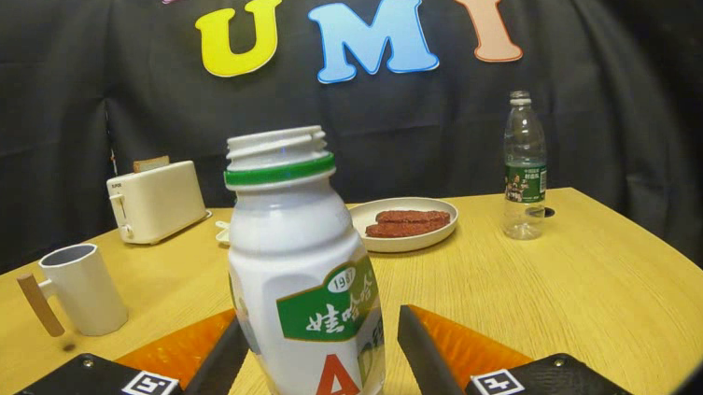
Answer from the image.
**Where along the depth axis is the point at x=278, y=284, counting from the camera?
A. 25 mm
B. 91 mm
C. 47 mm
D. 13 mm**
B.

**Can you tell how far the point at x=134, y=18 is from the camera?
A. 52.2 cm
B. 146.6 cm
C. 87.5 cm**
C.

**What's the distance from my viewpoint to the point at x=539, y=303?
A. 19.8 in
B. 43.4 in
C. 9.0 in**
C.

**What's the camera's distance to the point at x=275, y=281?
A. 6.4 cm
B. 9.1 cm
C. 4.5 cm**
B.

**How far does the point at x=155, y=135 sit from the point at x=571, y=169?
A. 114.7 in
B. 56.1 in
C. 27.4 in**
B.

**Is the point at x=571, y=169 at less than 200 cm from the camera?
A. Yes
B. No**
A.

